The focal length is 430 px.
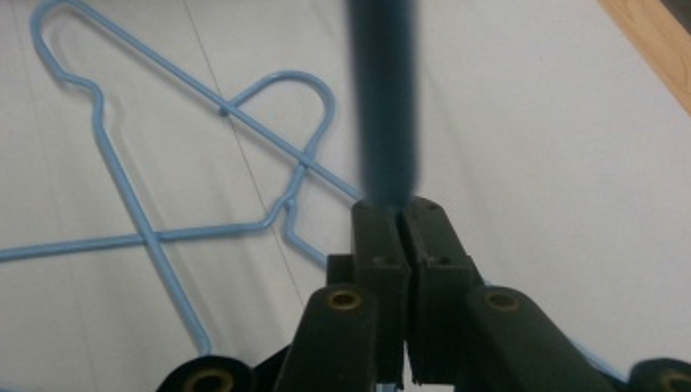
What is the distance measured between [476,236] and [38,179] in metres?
0.22

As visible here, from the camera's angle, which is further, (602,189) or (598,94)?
(598,94)

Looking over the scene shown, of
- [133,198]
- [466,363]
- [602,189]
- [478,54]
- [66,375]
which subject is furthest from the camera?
[478,54]

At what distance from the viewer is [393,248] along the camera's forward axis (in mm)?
83

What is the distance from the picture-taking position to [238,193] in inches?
8.72

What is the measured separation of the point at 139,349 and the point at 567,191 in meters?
0.24

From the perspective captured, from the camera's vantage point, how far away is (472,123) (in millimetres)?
263

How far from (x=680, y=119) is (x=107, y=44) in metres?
0.37

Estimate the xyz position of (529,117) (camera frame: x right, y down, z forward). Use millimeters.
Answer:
(117, -49, 272)

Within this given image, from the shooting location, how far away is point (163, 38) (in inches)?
10.07

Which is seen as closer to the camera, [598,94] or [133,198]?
[133,198]

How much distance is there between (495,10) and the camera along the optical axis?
310mm

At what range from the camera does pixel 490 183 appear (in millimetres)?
247

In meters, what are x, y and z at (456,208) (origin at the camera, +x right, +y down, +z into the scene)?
(0.061, 0.007, 0.236)

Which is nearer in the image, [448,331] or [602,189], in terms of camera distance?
[448,331]

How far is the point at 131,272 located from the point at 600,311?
0.24 metres

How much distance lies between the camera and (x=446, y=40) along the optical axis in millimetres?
290

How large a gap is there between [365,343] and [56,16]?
283 mm

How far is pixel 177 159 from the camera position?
0.23m

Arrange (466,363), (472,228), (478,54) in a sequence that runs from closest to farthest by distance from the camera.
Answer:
(466,363), (472,228), (478,54)

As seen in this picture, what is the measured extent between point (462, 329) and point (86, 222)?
19.5 centimetres

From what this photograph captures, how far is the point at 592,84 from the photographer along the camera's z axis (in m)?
0.29

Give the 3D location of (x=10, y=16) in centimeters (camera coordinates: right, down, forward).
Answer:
(-18.7, -10.0, 24.6)
